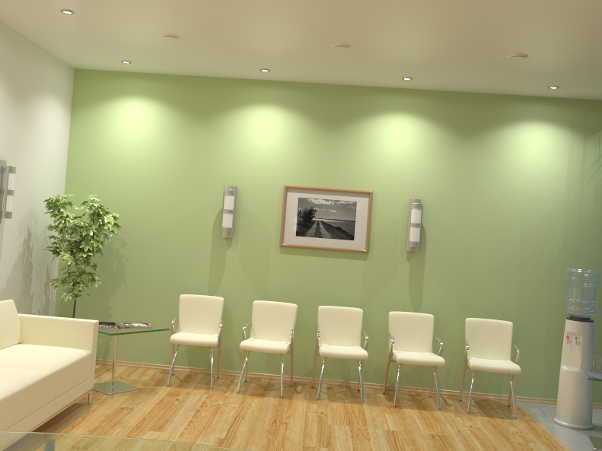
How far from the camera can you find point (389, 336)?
7.30 m

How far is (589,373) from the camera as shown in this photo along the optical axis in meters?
6.06

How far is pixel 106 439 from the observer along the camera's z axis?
1654 mm

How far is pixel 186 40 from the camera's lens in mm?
6169

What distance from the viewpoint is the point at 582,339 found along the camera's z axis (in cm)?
654

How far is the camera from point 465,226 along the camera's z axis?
7511 millimetres

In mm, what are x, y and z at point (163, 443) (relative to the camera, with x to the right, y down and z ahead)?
(-339, 536, 1661)

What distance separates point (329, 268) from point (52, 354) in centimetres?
317

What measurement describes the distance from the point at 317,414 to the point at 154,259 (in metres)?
2.64

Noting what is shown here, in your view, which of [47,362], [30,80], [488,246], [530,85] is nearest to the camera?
[47,362]

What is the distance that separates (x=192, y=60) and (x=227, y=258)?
7.24 ft

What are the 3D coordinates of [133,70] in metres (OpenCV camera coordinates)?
(-1.90, -1.76, 7.57)

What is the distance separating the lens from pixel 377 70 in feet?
22.3

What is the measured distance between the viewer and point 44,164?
7073mm

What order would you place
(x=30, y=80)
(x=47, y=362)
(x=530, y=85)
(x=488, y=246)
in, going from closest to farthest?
1. (x=47, y=362)
2. (x=30, y=80)
3. (x=530, y=85)
4. (x=488, y=246)

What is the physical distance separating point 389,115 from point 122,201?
3.18m

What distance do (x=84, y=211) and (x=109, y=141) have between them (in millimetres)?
852

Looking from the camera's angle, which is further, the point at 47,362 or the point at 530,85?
the point at 530,85

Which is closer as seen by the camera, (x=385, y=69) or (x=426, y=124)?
(x=385, y=69)

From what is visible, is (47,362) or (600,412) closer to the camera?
(47,362)

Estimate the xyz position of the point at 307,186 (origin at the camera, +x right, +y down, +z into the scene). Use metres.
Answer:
(0.08, -0.44, 7.56)

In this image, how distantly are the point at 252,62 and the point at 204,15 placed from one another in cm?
148

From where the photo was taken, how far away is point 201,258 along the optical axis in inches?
300
